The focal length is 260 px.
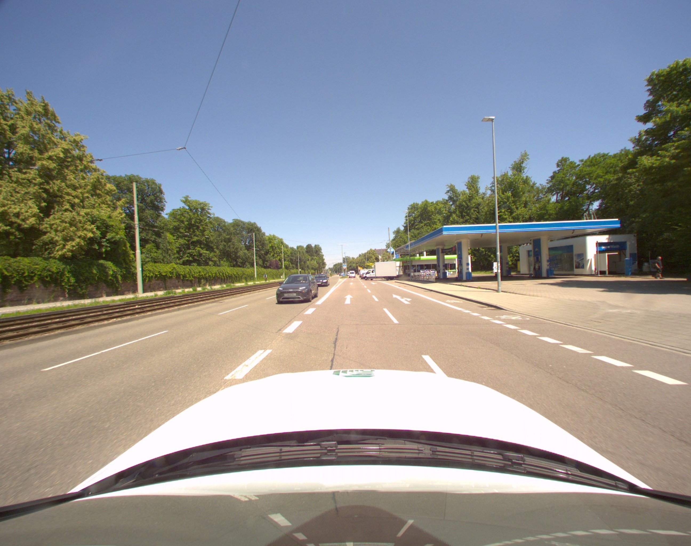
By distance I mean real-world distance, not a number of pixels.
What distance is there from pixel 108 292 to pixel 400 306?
25.3m

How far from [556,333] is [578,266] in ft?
108

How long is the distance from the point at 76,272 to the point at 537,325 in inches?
1116

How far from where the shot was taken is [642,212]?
31.2 metres

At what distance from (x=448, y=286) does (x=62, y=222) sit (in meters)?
29.6

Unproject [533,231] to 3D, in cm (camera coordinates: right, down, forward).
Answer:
(1809, -388, 2556)

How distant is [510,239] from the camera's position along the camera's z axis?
31.6m

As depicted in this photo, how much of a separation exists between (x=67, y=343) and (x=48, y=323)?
17.0 feet

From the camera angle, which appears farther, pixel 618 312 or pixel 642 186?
pixel 642 186

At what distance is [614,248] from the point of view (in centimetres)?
2940

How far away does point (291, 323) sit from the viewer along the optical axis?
774 centimetres

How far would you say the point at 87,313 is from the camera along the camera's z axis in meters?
12.6

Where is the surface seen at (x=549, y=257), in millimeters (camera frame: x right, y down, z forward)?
(22154, -1507, 28716)

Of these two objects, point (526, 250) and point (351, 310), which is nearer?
point (351, 310)

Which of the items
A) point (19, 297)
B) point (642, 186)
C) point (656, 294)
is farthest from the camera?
point (19, 297)

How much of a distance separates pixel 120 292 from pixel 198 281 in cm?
1210

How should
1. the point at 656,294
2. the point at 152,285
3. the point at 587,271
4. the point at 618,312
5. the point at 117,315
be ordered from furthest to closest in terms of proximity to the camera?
1. the point at 587,271
2. the point at 152,285
3. the point at 656,294
4. the point at 117,315
5. the point at 618,312

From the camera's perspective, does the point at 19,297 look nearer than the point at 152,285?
Yes

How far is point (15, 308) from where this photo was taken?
14.8 metres

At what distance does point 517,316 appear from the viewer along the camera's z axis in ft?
28.8

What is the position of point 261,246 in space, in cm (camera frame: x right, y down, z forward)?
(-2516, -703, 7320)

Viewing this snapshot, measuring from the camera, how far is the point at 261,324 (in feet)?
25.8

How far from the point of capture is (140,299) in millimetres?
18829
